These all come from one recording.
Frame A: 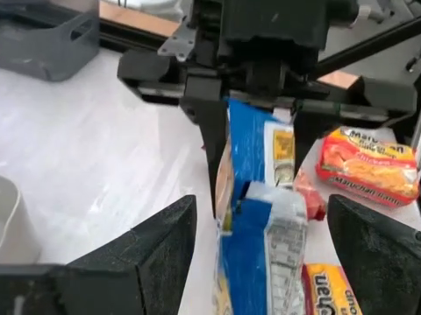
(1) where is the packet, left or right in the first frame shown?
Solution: Right
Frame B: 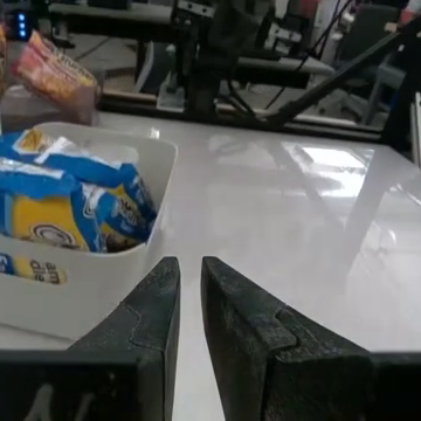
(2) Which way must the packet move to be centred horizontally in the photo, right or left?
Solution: Right
